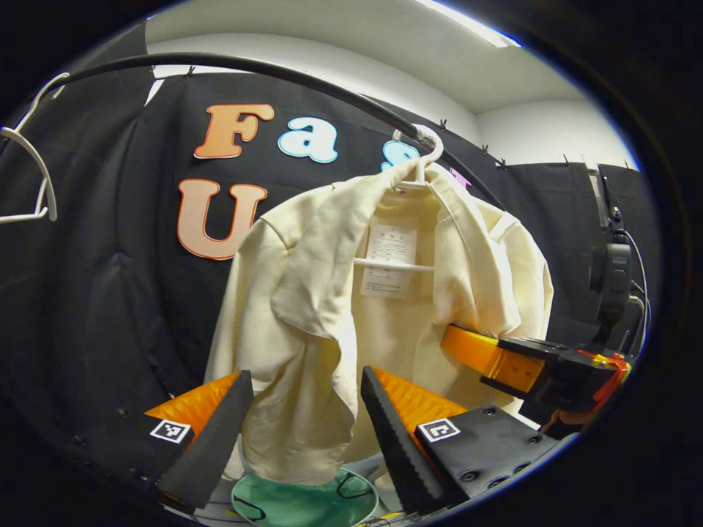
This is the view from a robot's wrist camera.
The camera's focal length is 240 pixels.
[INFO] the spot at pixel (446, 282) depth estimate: 7.7 inches
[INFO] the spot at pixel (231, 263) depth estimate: 28.9 inches
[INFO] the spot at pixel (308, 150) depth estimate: 29.1 inches
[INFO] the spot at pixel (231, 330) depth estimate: 9.3 inches
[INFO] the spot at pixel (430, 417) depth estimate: 3.1 inches
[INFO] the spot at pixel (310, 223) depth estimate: 8.7 inches
